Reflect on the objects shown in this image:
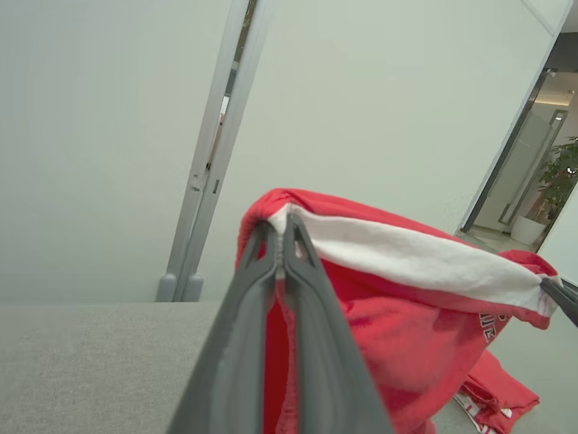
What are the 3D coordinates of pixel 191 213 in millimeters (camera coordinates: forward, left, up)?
(683, 229, 10)

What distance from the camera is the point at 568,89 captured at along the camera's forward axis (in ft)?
11.09

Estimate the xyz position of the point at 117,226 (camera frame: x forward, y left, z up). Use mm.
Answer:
(617, 373, -20)

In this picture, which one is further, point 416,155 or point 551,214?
point 551,214

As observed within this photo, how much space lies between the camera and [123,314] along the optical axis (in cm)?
39.5

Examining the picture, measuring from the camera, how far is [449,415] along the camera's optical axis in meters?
0.42

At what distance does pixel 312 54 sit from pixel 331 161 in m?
0.27

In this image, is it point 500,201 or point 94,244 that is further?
point 500,201

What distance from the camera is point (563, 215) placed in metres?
3.30

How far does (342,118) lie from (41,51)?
635 mm

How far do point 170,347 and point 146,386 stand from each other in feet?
0.20

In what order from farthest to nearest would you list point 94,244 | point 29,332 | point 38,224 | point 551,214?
point 551,214 > point 94,244 > point 38,224 > point 29,332

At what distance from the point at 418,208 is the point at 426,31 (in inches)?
21.04

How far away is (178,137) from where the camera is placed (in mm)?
598

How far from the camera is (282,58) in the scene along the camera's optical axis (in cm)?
62.5

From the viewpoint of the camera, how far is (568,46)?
3047mm

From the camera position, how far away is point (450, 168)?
1.01 m

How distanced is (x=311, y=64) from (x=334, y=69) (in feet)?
0.21

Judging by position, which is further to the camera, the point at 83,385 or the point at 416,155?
the point at 416,155

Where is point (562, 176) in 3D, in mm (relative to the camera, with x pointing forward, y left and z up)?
(3483, -3204, 470)

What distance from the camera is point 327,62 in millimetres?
673

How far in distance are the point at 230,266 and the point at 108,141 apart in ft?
1.38

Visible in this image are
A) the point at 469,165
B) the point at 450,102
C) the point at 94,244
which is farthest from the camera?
the point at 469,165
